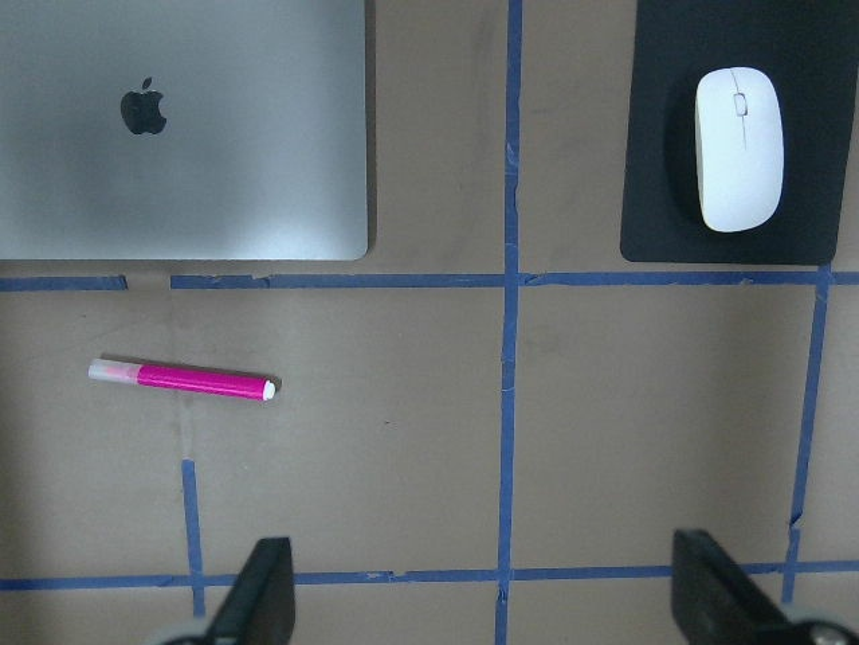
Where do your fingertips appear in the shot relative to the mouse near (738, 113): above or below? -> below
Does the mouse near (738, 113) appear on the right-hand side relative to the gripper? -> yes
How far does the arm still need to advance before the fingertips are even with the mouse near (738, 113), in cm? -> 28.9 centimeters
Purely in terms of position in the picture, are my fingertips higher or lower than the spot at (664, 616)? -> higher
